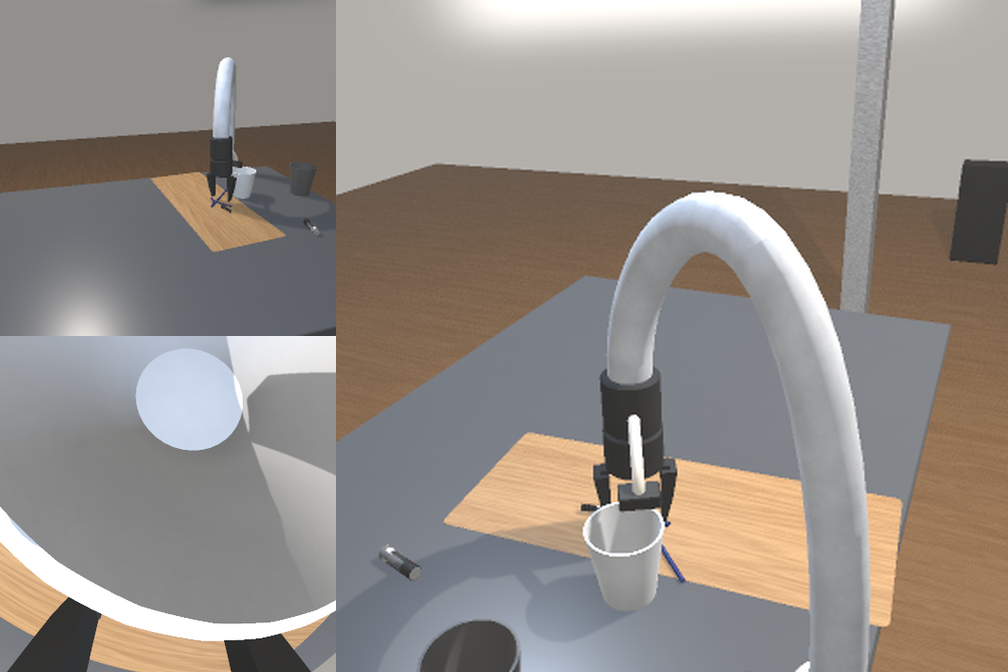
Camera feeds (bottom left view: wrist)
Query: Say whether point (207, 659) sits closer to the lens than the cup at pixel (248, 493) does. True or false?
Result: False.
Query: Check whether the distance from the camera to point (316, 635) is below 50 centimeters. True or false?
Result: True.
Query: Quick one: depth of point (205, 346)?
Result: Point (205, 346) sits about 7.8 centimeters away.
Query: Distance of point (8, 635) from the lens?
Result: Looks like 15.2 centimeters.
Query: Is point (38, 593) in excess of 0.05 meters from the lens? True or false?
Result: True.
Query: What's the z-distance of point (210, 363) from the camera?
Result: It's 8.6 centimeters away.
